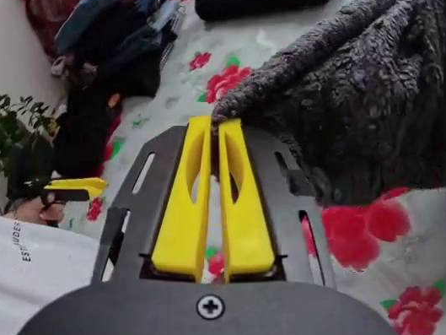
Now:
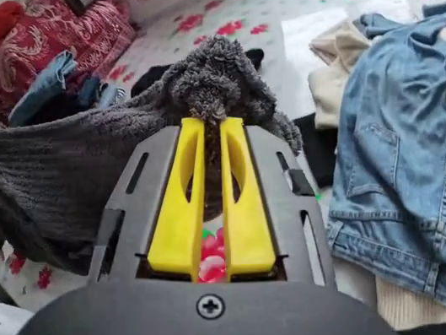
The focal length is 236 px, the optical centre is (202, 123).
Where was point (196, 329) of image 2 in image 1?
on the gripper
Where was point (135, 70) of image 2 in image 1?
out of view
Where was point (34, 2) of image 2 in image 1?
out of view
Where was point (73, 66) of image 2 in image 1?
out of view
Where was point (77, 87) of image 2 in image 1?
out of view
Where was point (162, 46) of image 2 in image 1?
out of view
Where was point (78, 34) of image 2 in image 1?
out of view
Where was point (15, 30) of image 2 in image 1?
out of view
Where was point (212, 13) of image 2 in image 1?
out of view
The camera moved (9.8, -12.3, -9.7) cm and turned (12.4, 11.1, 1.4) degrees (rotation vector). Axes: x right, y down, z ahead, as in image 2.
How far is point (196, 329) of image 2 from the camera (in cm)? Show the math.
Same point in image 1: it moves with the camera, so can't triangulate
Depth by eye ≈ 4.0 cm
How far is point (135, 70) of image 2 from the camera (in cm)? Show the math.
Same point in image 1: out of view, so can't triangulate
Depth by eye ≈ 127.7 cm
